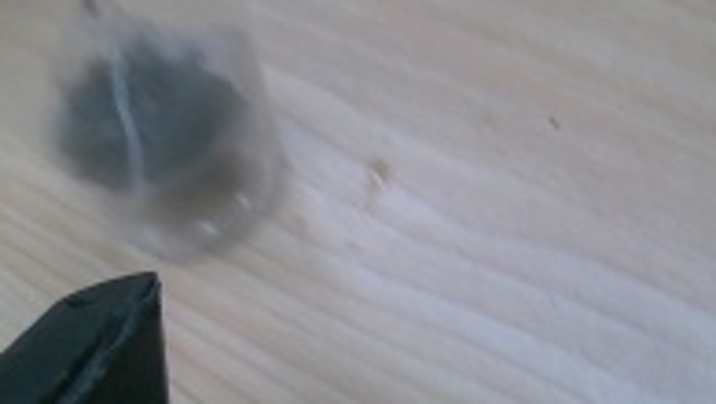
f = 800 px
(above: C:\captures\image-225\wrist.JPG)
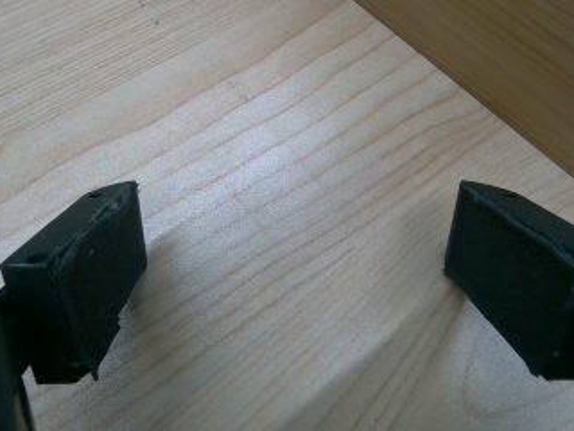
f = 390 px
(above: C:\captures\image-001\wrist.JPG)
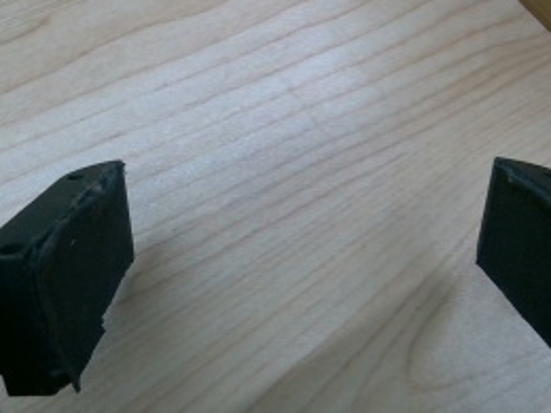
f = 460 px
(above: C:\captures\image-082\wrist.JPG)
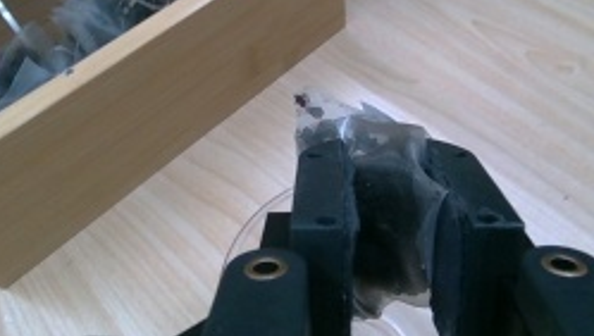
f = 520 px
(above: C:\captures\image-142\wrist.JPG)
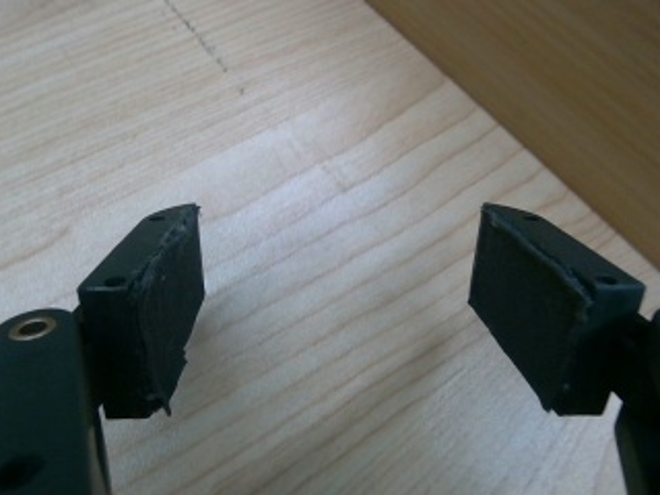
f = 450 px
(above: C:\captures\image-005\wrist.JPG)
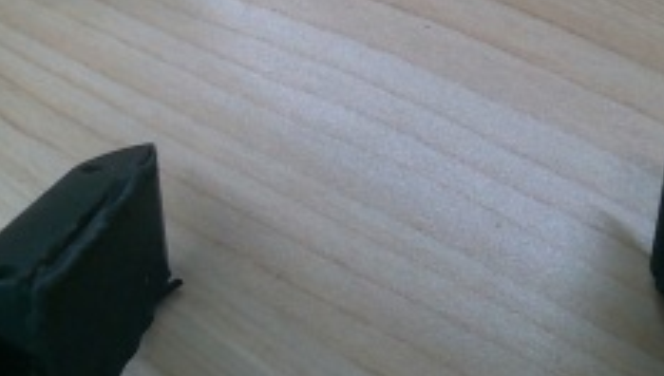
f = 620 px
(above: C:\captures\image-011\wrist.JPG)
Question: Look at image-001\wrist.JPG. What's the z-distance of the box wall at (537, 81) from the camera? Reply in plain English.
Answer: Roughly 0.108 metres from the viewpoint.

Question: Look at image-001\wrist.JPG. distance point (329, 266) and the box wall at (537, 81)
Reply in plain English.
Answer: approx 0.076 metres

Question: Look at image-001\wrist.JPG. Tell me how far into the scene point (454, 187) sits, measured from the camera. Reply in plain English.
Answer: It's about 0.112 metres away.

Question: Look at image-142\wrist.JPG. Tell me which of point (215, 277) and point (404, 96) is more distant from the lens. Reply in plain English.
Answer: Point (404, 96) is more distant.

